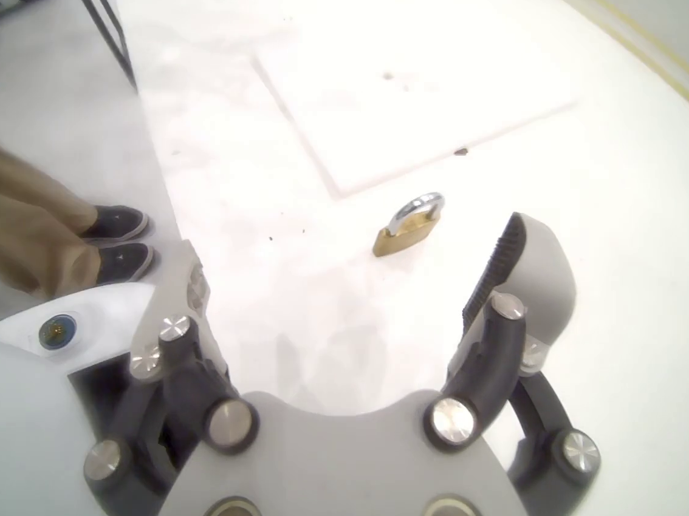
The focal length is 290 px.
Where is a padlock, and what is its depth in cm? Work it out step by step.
Pixel: (409, 226)
Edges: (379, 257), (441, 195)
Apparent span = √((441 − 379)² + (257 − 195)²) = 88 px
Actual span ≈ 6.2 cm
Depth = focal length × actual span ÷ apparent span = 290 × 6.2 ÷ 88 = 20.4 cm
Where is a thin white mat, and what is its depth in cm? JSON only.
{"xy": [405, 95], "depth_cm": 28.9}
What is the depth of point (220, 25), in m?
0.320
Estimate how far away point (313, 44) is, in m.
0.315
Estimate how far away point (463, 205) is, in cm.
24.0
